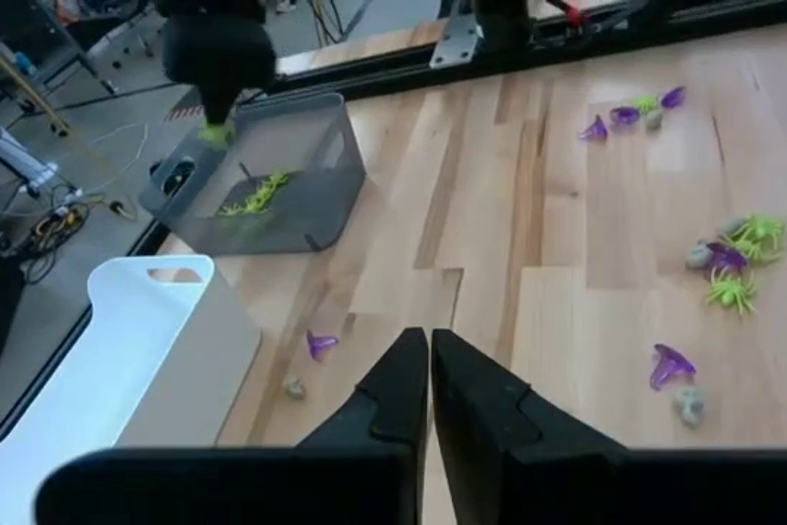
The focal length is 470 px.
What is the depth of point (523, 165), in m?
0.416
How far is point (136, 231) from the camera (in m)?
2.324
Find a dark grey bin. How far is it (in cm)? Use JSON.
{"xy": [296, 139], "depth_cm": 55.1}
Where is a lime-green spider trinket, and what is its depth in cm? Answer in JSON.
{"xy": [646, 104], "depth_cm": 40.9}
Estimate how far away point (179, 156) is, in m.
0.499
